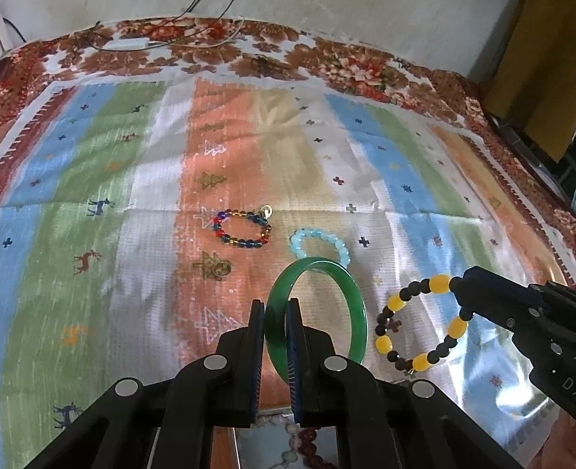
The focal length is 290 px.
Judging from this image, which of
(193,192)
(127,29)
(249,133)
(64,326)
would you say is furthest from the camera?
(127,29)

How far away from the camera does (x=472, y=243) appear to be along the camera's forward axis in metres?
0.435

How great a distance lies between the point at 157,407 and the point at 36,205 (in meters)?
0.367

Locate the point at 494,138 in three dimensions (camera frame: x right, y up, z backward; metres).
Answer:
(0.813, 0.376, -0.855)

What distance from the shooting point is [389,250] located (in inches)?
14.20

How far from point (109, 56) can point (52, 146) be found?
42.8 cm

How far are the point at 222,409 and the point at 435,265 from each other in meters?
0.385

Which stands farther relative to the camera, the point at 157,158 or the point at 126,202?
the point at 157,158

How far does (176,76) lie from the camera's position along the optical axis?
0.551 m

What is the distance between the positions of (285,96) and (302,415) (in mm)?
629

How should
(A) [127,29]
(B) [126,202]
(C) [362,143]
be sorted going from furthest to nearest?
1. (A) [127,29]
2. (C) [362,143]
3. (B) [126,202]

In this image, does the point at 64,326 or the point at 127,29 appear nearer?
the point at 64,326

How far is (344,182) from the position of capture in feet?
1.406

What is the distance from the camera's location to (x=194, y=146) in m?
0.402

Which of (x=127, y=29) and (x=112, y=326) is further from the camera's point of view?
(x=127, y=29)

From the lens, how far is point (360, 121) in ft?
1.985

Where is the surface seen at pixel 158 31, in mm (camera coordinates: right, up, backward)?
(-394, 641, -658)

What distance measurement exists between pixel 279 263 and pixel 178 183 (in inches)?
6.72

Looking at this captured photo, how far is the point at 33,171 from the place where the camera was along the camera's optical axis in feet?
0.966

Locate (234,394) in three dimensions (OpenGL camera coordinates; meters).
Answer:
(-0.014, -0.044, -0.069)

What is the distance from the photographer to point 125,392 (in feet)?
0.191

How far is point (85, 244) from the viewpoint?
25.7 centimetres

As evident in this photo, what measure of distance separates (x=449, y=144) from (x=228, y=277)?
2.414 feet
